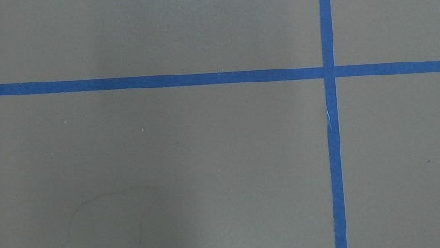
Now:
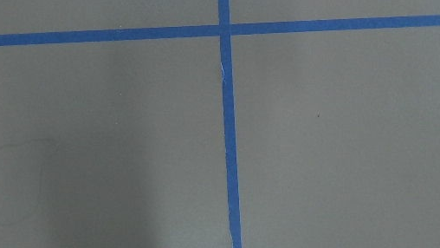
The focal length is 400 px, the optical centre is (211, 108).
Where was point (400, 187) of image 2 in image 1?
out of view
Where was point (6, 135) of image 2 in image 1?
[105, 183]
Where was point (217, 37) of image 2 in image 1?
[322, 80]
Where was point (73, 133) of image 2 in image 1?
[174, 181]
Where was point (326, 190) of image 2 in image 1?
[438, 240]
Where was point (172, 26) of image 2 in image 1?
[275, 69]
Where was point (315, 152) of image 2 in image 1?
[426, 199]
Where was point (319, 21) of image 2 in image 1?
[426, 62]
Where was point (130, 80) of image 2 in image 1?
[232, 124]
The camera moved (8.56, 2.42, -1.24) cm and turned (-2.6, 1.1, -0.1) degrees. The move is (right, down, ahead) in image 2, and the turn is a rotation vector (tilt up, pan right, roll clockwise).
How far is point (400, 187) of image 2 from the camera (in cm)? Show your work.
In image 1: out of view, so can't triangulate
Estimated depth ≈ 37.0 cm
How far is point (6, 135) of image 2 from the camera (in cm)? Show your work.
In image 1: (105, 183)
Lens distortion: small
Corrected for the turn = (105, 183) rotated by (2.6, -1.1, 0.1) degrees = (97, 165)
Parallax in x = 97 - 6 = 91 px
Pixels from centre = 97 - 211 = -114 px
Depth = (focal length × move right - pixels from centre × move ahead) / parallax = (400 × 8.56 - (-114) × (-1.24)) / 91 = (3424 - 141.36) / 91 = 3282.64 / 91 = 36.1 cm
